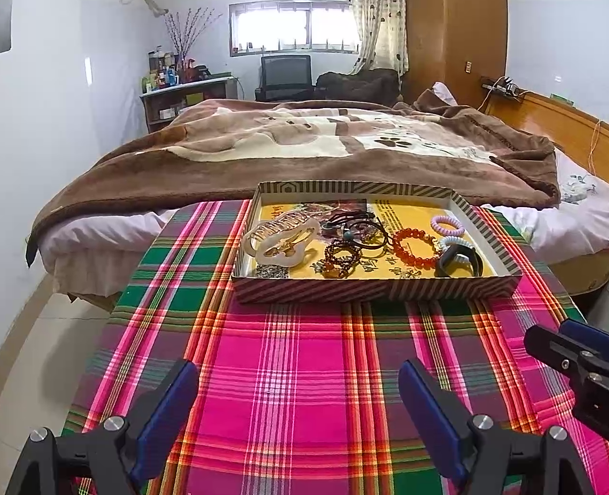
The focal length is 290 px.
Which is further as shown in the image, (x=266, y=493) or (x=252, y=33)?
(x=252, y=33)

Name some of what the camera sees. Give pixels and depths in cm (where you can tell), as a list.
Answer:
- striped shallow tray [375,289]: 27.5 cm
- purple coil tie [447,225]
- black band [459,265]
- red bead bracelet [416,246]
- brown blanket [328,148]: 85.3 cm

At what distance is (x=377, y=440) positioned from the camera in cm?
17.3

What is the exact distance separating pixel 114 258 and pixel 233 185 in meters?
0.30

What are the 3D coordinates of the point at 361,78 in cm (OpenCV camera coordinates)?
(47.7, -144.2, 215.7)

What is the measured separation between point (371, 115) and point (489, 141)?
0.66 meters

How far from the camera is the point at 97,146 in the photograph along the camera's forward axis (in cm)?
142.6

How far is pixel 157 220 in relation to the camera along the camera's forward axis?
508 mm

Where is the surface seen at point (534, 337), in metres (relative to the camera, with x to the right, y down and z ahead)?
(0.133, 0.047, 0.125)

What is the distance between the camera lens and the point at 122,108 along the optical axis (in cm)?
165.3

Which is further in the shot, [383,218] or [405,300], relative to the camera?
[383,218]

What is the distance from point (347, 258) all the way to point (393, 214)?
0.464 ft

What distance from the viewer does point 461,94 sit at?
1.66m

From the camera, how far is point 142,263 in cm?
34.4

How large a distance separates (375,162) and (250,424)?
73.5cm

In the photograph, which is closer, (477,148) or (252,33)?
(477,148)

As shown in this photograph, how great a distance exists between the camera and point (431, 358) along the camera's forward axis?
0.23 meters

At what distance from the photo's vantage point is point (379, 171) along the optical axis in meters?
0.74
